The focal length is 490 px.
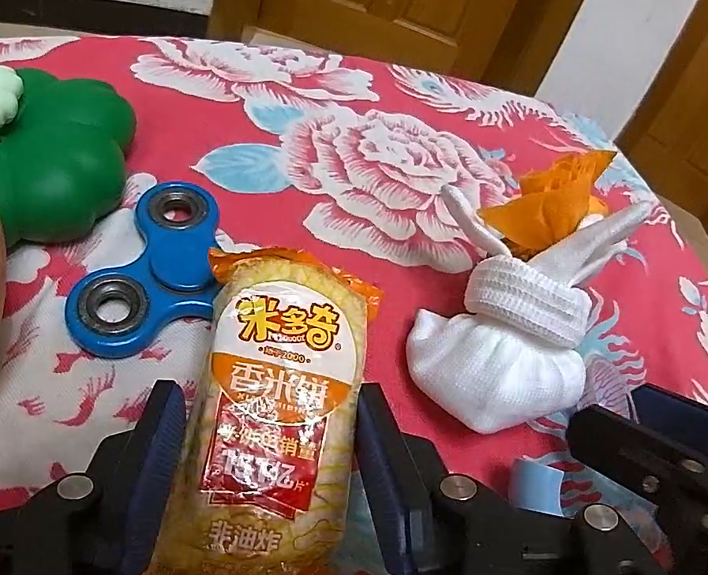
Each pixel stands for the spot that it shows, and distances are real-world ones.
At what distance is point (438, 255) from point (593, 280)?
0.302 feet

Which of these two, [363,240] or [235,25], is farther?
[235,25]

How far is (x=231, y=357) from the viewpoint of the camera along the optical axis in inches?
4.31

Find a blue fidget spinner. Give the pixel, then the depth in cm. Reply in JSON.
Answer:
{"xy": [150, 281], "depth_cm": 13.7}

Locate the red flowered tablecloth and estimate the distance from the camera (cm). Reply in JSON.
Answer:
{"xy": [205, 100], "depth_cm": 21.4}

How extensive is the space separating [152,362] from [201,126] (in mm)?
119

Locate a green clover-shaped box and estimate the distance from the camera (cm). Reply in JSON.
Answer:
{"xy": [47, 155], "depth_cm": 13.0}

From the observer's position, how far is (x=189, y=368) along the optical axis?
0.131 metres

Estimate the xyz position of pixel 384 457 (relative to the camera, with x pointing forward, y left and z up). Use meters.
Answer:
(0.092, -0.007, -0.033)

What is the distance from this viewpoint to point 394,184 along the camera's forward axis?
216 millimetres

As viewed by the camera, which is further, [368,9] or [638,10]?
[368,9]

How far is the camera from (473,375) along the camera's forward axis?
133 millimetres

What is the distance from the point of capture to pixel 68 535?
2.30 inches

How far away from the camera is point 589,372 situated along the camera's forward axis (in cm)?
18.2

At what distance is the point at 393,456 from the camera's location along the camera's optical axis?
0.092 m

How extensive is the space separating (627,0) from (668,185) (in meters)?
0.975

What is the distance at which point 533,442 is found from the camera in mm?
154

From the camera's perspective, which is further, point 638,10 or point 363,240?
point 638,10

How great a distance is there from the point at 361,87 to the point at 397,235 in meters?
0.119

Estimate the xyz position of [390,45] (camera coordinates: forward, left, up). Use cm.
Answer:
(149.2, -14.6, 80.5)
